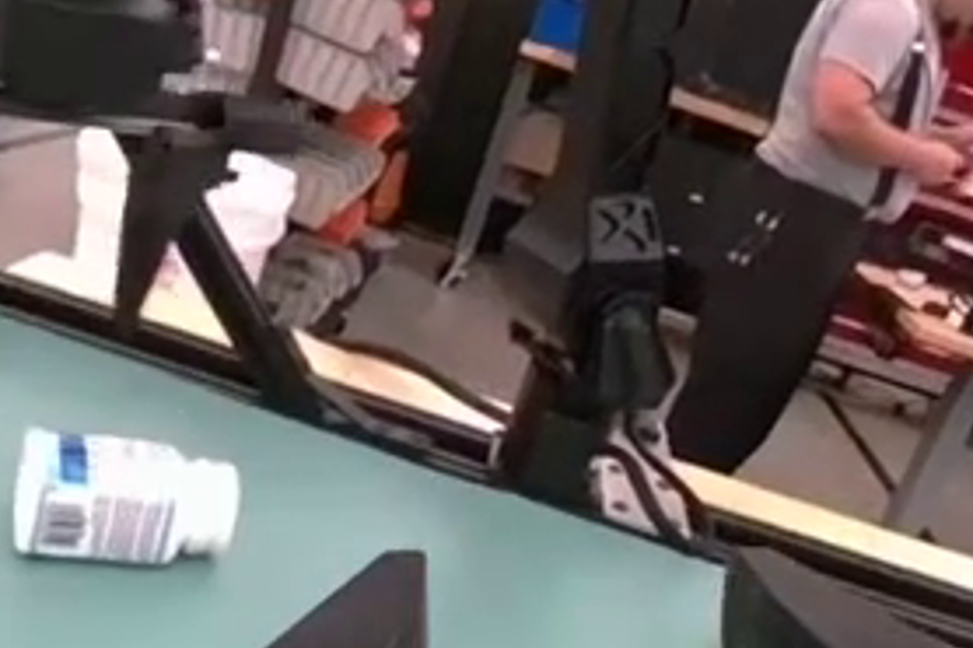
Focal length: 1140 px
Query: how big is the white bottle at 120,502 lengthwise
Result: 0.086 m
